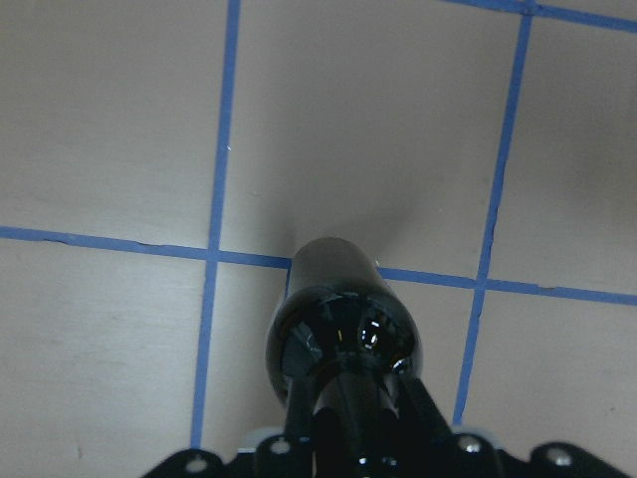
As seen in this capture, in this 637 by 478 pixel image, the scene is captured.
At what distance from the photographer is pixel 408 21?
38.3 cm

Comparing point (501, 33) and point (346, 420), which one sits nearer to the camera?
point (346, 420)

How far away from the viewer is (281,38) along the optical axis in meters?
0.379

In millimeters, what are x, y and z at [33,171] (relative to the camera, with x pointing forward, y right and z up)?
(380, -240, 55)

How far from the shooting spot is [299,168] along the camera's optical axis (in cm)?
39.4

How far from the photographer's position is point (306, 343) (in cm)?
18.9

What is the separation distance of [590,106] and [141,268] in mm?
417

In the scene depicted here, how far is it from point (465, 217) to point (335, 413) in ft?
0.992

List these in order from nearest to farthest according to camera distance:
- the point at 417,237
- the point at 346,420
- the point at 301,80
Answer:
the point at 346,420
the point at 301,80
the point at 417,237

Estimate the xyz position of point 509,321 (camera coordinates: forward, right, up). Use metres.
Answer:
(0.425, 0.172, -0.077)

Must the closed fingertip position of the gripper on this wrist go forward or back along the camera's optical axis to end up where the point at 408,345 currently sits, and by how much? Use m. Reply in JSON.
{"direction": "forward", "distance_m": 0.035}

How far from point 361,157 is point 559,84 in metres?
0.184

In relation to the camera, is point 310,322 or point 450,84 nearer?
point 310,322

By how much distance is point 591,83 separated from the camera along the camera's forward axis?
0.401 metres

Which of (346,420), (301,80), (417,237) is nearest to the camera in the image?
(346,420)

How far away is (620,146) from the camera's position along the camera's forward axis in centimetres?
41.0

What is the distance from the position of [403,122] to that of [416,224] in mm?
89

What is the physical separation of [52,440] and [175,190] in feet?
0.833

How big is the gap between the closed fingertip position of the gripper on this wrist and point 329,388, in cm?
1.1

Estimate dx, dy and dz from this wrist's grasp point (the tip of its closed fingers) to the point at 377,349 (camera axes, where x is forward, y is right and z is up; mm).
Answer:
(25, 10, 14)

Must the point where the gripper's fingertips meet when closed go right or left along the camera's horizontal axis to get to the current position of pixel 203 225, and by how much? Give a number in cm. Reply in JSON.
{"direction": "left", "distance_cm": 11.4}

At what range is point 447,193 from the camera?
15.97 inches

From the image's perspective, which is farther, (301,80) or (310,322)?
(301,80)

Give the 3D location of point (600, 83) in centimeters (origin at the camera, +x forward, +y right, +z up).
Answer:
(40.1, 24.3, 13.6)

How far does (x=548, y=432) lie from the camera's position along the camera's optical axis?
0.444 meters

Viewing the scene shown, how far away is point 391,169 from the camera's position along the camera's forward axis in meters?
0.400

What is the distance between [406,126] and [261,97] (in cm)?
12.6
